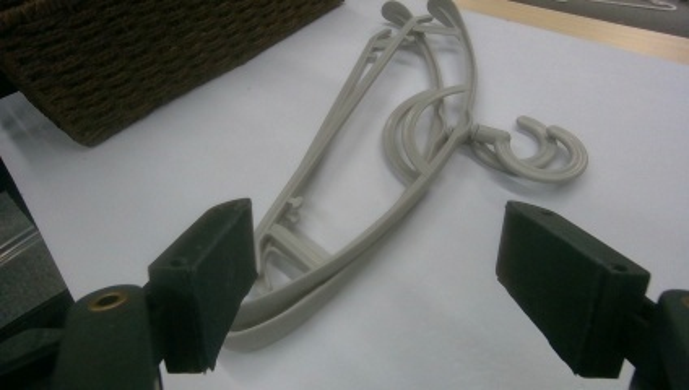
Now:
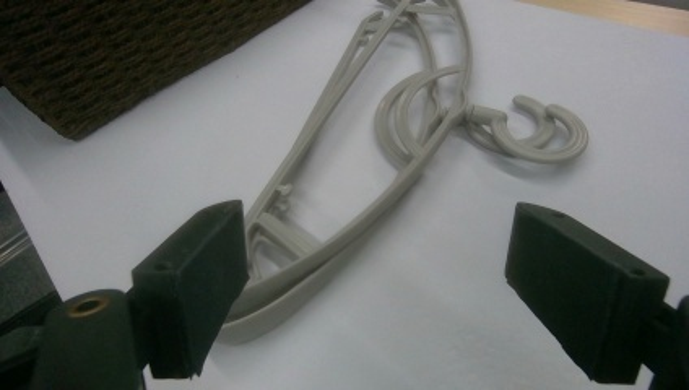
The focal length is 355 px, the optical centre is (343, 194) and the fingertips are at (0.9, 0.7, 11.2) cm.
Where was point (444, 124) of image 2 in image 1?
[450, 142]
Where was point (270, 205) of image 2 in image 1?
[281, 217]
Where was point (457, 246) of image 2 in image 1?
[461, 260]
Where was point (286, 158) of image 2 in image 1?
[297, 171]
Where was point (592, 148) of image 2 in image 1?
[591, 169]
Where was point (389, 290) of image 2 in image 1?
[395, 302]
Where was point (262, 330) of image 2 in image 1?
[272, 339]
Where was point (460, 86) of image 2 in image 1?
[465, 106]
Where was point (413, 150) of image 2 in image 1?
[420, 167]
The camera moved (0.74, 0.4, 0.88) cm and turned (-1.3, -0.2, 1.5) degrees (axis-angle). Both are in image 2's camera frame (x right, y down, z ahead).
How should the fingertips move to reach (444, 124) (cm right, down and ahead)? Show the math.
Match in image 1: (450, 142)
Lens distortion: small
Corrected for the turn = (450, 142) rotated by (1.3, 0.2, -1.5) degrees = (450, 131)
Shift in y = 131 - 124 = 7 px, too small to triangulate
Depth: about 27.3 cm
Right of the camera = (x - centre x) * depth / focal length = (444 - 343) * 27.3 / 355 = 7.8 cm
Down from the camera = (y - centre y) * depth / focal length = (124 - 194) * 27.3 / 355 = -5.4 cm
Offset = (right, down, depth) - fingertips = (7.8, -5.4, 27.3) - (0.9, 0.7, 11.2) = (6.9, -6.1, 16.1) cm
Would closing now pinch that exact spot? no
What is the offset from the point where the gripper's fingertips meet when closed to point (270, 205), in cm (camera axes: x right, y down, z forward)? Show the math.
Match in image 1: (281, 217)
Lens distortion: small
Corrected for the turn = (281, 217) rotated by (1.3, 0.2, -1.5) degrees = (283, 211)
Shift in x = 283 - 270 = 13 px
Pixels from centre = 283 - 343 = -60 px
Depth = (focal length * move right - pixels from centre * move ahead) / shift = (355 * 0.74 - (-60) * 0.88) / 13 = (262.7 - (-52.8)) / 13 = 315.5 / 13 = 24.3 cm
Right of the camera = (x - centre x) * depth / focal length = (270 - 343) * 24.3 / 355 = -5.0 cm
Down from the camera = (y - centre y) * depth / focal length = (205 - 194) * 24.3 / 355 = 0.8 cm
Offset = (right, down, depth) - fingertips = (-5.0, 0.8, 24.3) - (0.9, 0.7, 11.2) = (-5.9, 0.1, 13.1) cm
Would closing now pinch that exact spot? no
